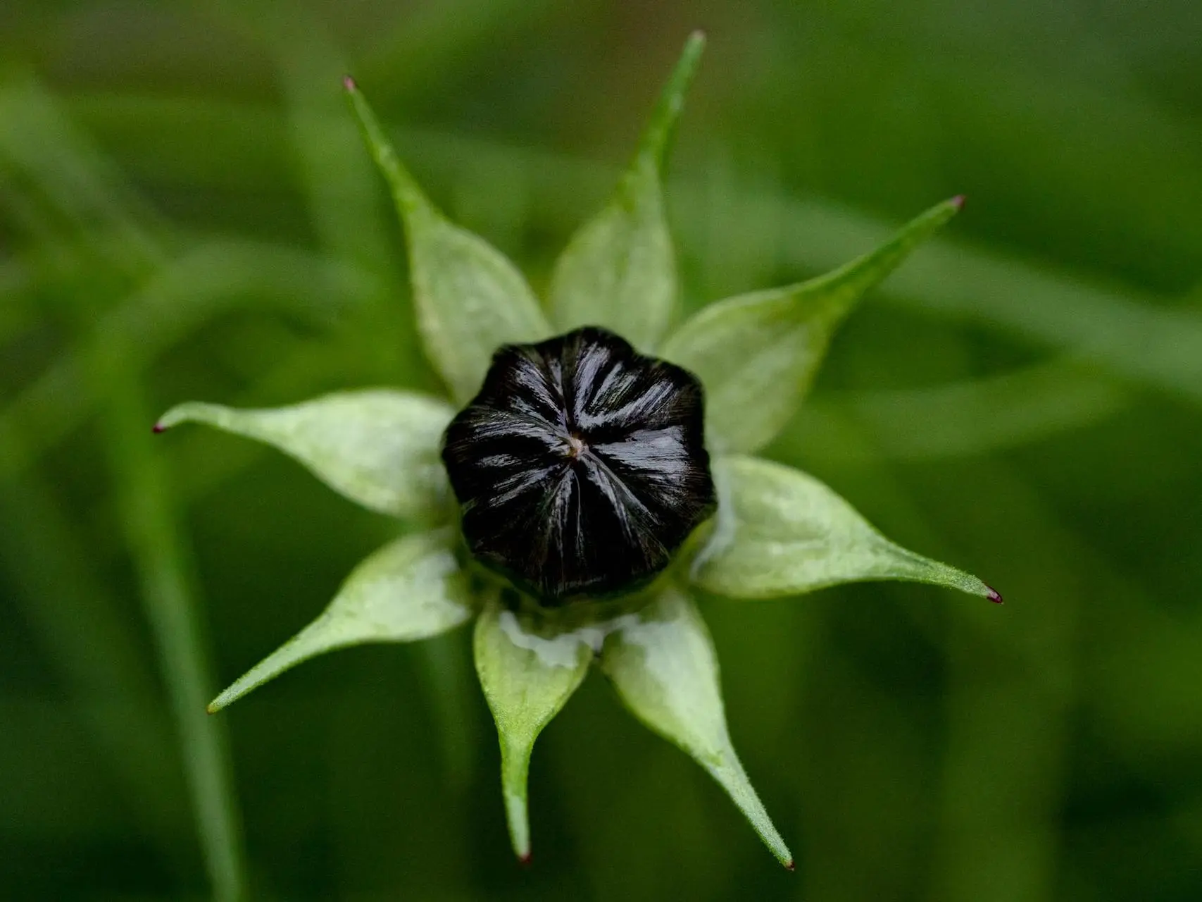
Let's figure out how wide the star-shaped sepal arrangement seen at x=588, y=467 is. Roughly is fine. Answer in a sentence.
The star-shaped sepal arrangement seen at x=588, y=467 has a width of 3 cm.
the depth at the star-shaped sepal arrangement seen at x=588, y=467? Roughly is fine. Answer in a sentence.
The distance from the camera to the star-shaped sepal arrangement seen at x=588, y=467 is 5 cm.
